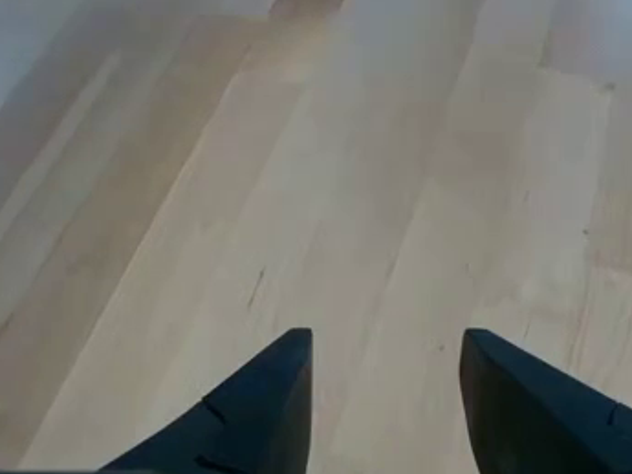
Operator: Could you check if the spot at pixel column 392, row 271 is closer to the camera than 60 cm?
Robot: yes
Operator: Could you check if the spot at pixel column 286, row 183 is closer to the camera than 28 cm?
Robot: no
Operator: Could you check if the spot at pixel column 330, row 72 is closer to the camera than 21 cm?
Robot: no
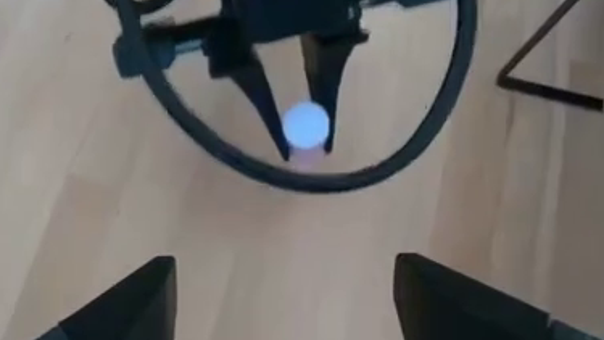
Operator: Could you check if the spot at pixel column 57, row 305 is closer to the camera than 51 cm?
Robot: yes
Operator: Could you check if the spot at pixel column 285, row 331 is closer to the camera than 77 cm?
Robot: yes
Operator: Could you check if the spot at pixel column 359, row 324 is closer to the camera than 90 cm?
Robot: yes
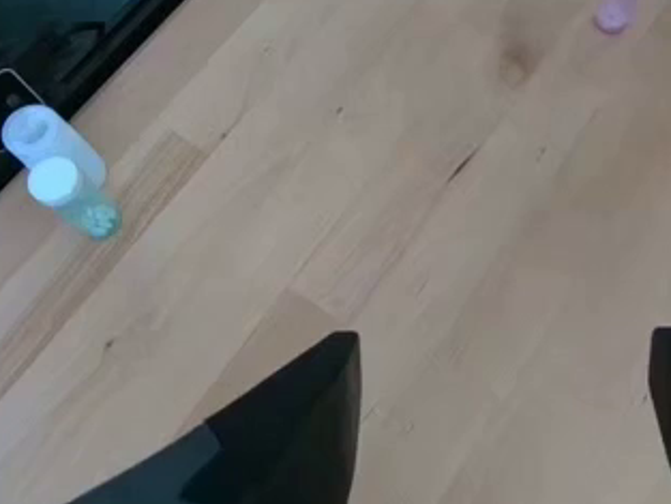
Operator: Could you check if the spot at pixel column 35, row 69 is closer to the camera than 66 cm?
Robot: yes
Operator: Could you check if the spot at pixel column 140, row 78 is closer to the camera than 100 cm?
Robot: yes
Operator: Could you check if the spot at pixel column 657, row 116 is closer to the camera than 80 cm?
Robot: yes
